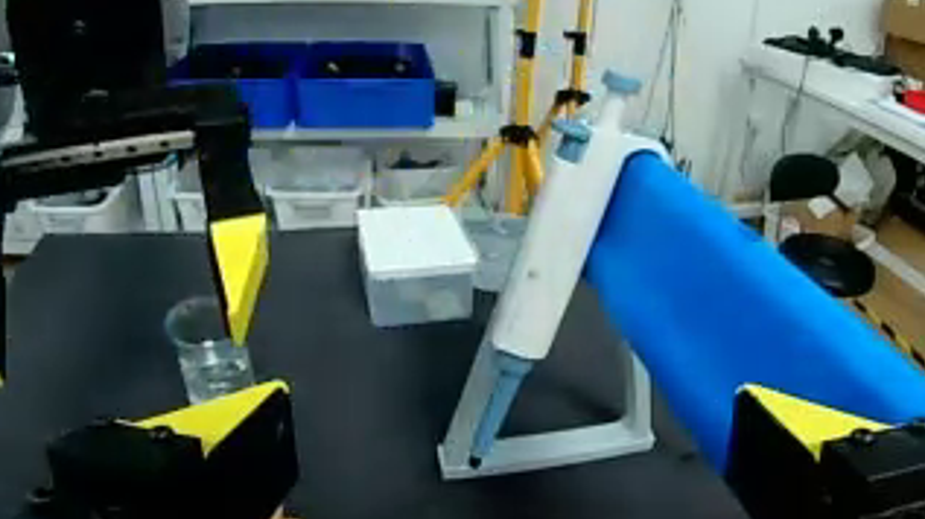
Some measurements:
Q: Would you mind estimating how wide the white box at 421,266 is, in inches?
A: ~4.3 in
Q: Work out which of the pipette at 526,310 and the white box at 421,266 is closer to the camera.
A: the pipette
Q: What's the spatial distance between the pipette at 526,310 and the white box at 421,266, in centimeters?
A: ~28.8 cm
